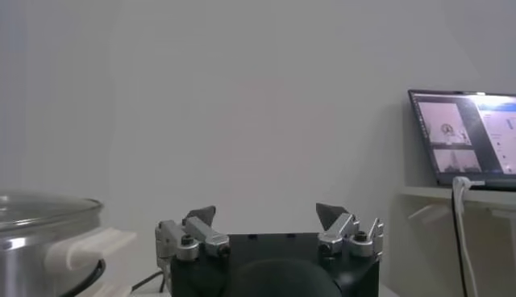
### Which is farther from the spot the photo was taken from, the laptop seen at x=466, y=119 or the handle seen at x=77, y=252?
The laptop is the more distant one.

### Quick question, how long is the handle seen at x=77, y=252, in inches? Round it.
Looks like 3 inches.

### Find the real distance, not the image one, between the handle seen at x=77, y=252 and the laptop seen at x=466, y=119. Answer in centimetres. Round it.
Close to 82 centimetres.

